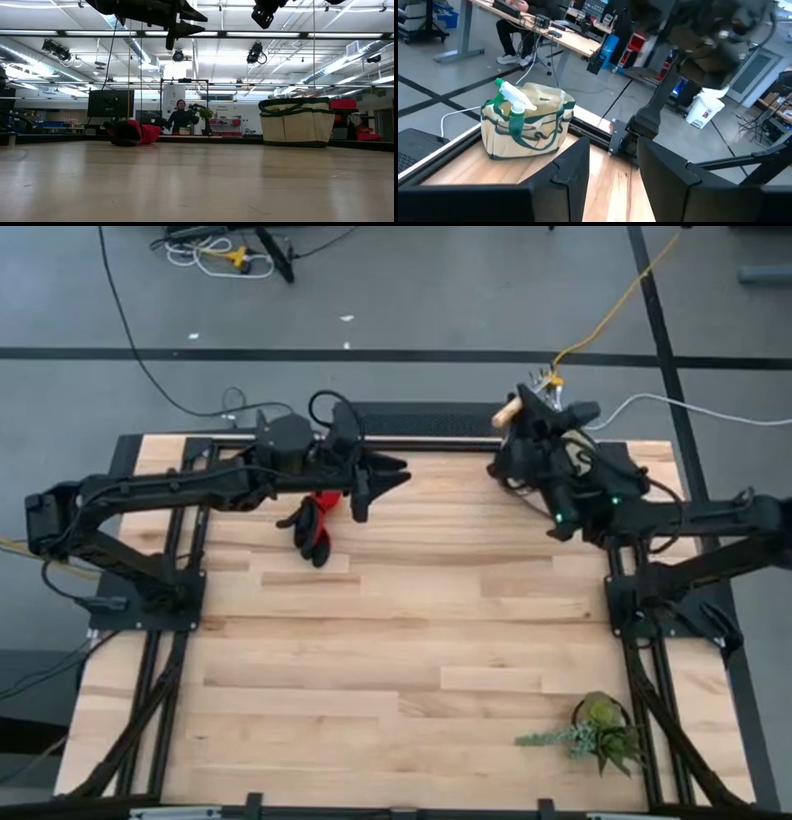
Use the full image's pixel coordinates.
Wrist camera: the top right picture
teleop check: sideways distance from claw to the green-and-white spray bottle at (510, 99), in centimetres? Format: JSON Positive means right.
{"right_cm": -18.3}
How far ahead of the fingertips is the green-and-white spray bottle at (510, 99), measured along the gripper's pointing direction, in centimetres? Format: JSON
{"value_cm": 28.8}
